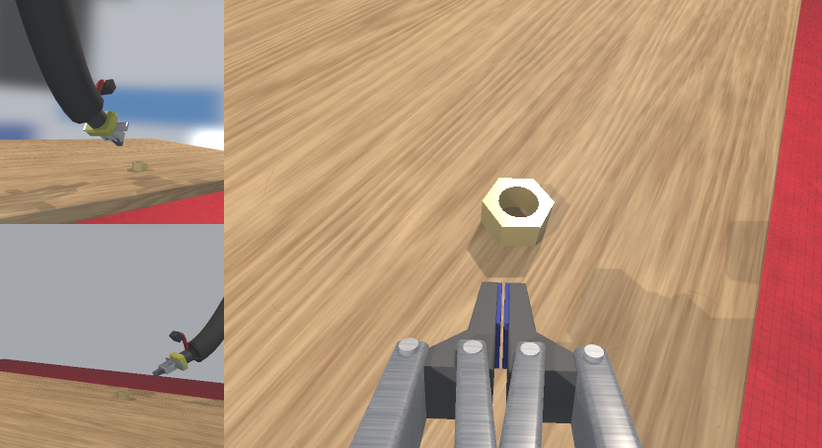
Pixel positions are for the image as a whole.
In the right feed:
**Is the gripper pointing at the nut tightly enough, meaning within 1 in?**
yes

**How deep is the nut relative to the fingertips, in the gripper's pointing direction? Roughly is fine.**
roughly 5 in

